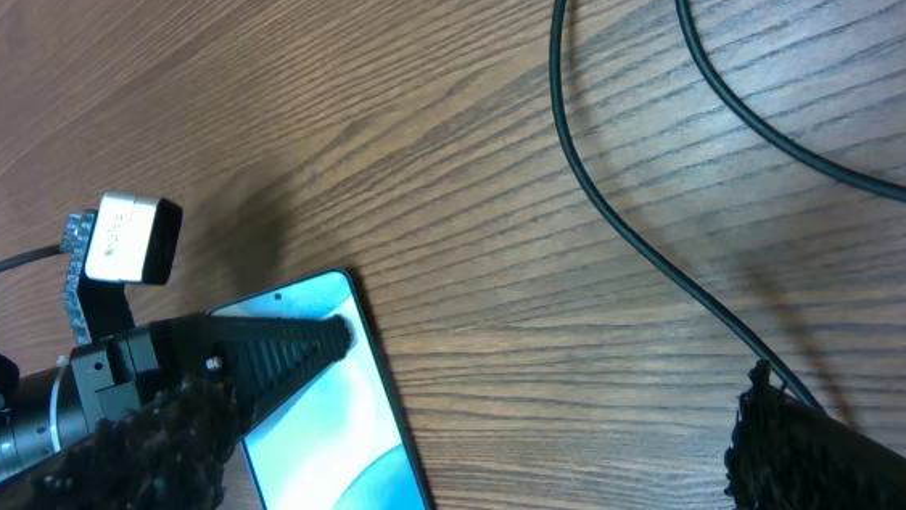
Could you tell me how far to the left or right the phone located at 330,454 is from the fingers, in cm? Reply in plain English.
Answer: Centering the tool tip on the phone located at 330,454 calls for a sideways translation of 9.2 centimetres to the left.
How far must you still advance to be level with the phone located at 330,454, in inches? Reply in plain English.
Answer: Moving straight along its axis, the tool tip reaches the level of the phone located at 330,454 after 5.6 inches.
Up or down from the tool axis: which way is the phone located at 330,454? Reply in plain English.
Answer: To aim directly at the phone located at 330,454, the end effector must shift, in its own frame, down.
